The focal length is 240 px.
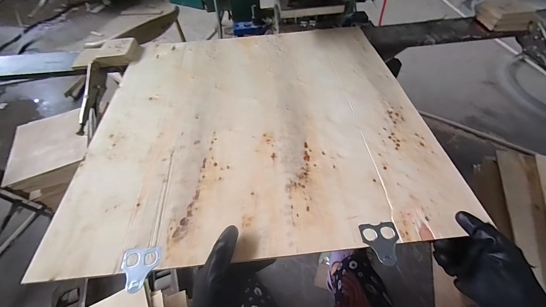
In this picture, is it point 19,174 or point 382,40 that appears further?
point 19,174

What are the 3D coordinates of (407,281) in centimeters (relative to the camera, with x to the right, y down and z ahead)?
(62.9, 60.0, 112.7)

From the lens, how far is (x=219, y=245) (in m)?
0.309

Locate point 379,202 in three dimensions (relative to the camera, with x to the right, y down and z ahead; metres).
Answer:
(0.157, 0.072, 0.355)

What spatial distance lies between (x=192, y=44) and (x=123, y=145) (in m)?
0.379

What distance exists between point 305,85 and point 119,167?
399 mm

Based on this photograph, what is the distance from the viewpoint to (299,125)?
45.6 centimetres

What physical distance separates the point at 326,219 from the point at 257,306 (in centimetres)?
42.7

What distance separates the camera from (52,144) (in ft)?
3.648

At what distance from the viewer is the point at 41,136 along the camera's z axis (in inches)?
49.06

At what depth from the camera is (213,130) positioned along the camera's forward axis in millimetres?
467

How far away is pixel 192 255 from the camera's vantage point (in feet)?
1.064

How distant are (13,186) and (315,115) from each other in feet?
4.607

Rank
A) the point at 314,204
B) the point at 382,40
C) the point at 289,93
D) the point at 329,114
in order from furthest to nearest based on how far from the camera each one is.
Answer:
the point at 382,40 > the point at 289,93 > the point at 329,114 > the point at 314,204

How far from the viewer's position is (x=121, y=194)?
388 mm

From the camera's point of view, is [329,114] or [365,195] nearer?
[365,195]

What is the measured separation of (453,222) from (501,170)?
661mm

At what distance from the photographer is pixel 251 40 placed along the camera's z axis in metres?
0.677

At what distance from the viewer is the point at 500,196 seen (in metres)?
0.734

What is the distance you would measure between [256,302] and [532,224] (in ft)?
2.580

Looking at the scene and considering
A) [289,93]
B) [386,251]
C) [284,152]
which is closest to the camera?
[386,251]

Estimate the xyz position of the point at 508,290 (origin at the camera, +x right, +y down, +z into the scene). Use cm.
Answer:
(27.0, 15.8, 27.7)

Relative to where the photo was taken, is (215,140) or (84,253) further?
(215,140)
